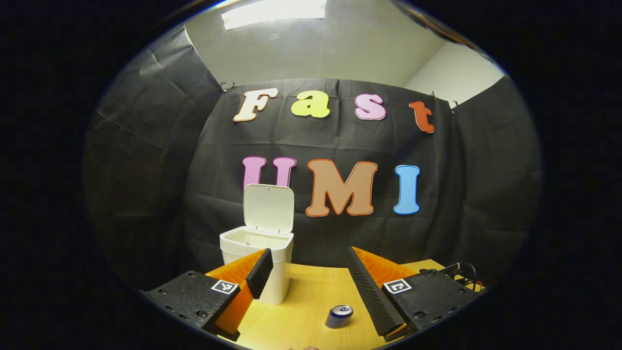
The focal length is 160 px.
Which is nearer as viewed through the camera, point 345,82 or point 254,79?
point 345,82

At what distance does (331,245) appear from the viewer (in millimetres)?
695

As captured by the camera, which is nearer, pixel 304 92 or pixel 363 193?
pixel 363 193

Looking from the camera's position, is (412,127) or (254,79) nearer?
(412,127)

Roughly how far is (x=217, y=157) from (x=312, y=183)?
0.598 meters

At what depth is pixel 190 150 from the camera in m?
0.721

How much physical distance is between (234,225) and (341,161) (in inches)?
27.14

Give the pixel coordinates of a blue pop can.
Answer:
(338, 315)

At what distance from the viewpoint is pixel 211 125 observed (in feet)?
2.674

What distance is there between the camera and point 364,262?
109 mm

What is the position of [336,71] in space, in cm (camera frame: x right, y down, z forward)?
(36.1, -165.5, 162.0)

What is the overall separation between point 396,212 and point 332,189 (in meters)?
0.360

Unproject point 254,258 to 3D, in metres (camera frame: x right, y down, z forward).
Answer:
(-0.053, 0.087, 0.118)

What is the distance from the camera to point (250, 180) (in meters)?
0.765

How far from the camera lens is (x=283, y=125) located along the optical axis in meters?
0.783

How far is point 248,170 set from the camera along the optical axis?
769 millimetres

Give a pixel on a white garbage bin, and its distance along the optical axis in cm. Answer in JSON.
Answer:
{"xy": [278, 275], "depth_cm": 33.4}

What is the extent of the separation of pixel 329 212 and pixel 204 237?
0.779 metres

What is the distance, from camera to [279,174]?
737 millimetres
